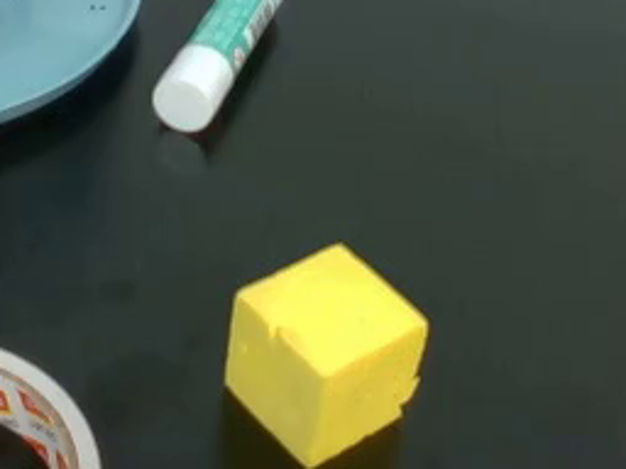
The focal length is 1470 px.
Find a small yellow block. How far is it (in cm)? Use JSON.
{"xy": [324, 338], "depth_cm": 34.9}
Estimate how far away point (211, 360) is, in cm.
38.5
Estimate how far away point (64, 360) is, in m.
0.38
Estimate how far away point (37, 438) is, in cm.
35.3
